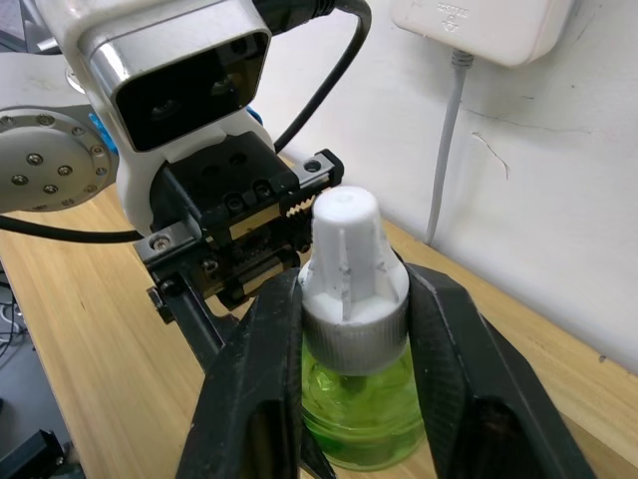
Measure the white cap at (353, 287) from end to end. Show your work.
Actual size ≈ 4.3 cm
Endpoints: (353, 187), (353, 374)
Size in the image = 374 - 187 = 187 px
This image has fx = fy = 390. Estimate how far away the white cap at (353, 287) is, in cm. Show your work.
Distance = focal length * actual size / size in the image = 390 * 4.3 / 187 = 9.0 cm
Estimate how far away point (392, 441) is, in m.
0.100
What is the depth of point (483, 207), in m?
0.289
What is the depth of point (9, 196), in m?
0.164
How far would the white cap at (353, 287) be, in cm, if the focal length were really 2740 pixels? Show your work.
Distance = focal length * actual size / size in the image = 2740 * 4.3 / 187 = 63.0 cm
